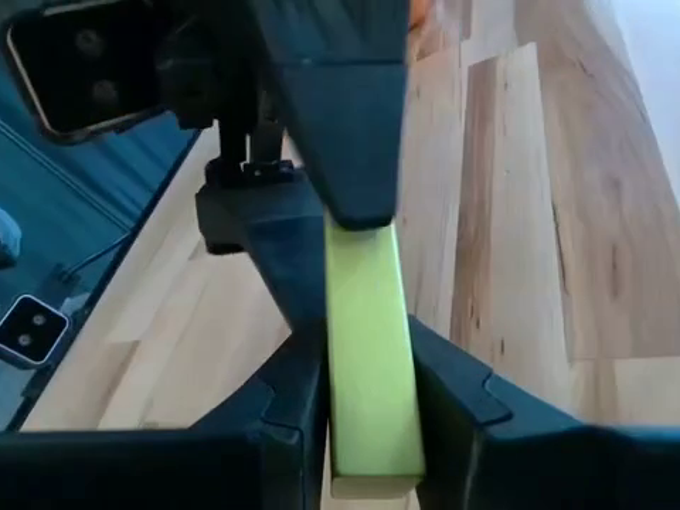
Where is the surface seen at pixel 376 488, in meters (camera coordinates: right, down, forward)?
(0.006, 0.040, 0.078)

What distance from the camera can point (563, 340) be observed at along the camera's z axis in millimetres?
171

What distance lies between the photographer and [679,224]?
0.582 ft

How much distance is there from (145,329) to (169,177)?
8.64 inches

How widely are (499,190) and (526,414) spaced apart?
7.45 inches

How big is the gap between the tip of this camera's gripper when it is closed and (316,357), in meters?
0.029

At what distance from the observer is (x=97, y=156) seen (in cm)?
211.9

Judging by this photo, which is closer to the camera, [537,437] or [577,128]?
[537,437]

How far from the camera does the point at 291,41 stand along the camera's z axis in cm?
9.1

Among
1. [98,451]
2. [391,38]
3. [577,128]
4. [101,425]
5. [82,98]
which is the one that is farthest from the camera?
[101,425]

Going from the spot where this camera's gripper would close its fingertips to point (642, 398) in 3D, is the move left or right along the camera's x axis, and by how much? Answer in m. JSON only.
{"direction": "right", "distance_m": 0.089}

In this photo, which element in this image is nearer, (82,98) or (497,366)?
(82,98)

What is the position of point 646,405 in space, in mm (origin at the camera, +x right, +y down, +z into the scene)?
(95, 47, 145)

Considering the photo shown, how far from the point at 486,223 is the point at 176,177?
352 mm

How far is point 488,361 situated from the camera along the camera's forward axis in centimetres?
18.0

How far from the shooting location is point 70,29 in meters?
0.134

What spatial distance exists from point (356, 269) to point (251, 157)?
0.325 feet

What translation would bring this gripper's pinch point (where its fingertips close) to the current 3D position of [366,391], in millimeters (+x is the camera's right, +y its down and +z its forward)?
(-1, 4, -32)

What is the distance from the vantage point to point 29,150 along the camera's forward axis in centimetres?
187.0

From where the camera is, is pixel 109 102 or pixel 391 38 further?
pixel 109 102

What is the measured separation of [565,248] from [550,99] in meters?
0.108

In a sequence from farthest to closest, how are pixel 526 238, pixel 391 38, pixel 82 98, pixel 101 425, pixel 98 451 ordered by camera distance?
pixel 101 425, pixel 526 238, pixel 82 98, pixel 391 38, pixel 98 451

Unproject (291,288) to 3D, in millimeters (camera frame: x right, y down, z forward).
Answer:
(-15, 10, 145)

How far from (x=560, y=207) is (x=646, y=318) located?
0.064m

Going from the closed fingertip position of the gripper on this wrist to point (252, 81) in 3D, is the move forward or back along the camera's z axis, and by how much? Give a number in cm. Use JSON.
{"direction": "forward", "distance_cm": 4.0}

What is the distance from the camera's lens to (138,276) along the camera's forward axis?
377 millimetres

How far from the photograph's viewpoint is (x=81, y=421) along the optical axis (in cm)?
28.8
